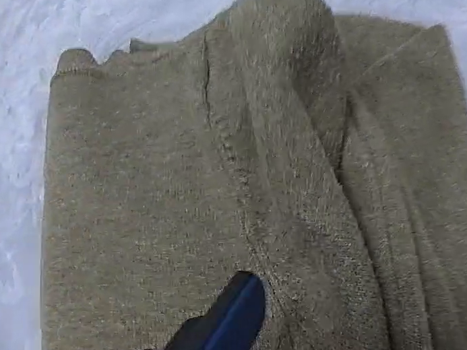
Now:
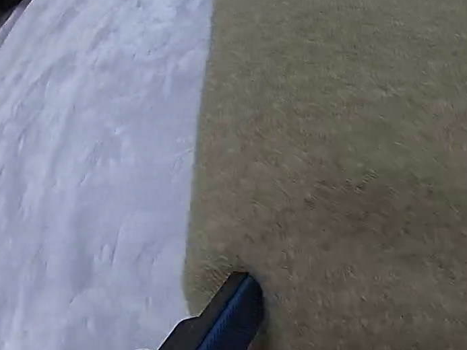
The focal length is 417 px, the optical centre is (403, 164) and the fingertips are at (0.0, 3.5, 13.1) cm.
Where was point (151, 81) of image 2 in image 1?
[22, 209]
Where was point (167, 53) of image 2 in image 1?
[30, 181]
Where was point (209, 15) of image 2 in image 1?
[45, 153]
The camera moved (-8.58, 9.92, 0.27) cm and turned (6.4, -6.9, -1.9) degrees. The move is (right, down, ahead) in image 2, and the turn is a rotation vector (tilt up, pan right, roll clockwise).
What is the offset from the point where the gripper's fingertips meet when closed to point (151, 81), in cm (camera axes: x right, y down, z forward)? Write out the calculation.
Same point in image 1: (22, 209)
Lens distortion: too large to triangulate
Depth ≈ 22.2 cm
Right of the camera ≈ -15.7 cm
Down from the camera ≈ -5.2 cm
Offset = (right, down, depth) − fingertips = (-15.7, -5.2, 22.2) − (0.0, 3.5, 13.1) = (-15.7, -8.7, 9.1) cm
Between the fingers? no
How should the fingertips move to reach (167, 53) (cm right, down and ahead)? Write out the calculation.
Same point in image 1: (30, 181)
Lens distortion: too large to triangulate
Depth ≈ 23.0 cm
Right of the camera ≈ -15.1 cm
Down from the camera ≈ -7.1 cm
Offset = (right, down, depth) − fingertips = (-15.1, -7.1, 23.0) − (0.0, 3.5, 13.1) = (-15.1, -10.6, 9.9) cm
Between the fingers? no
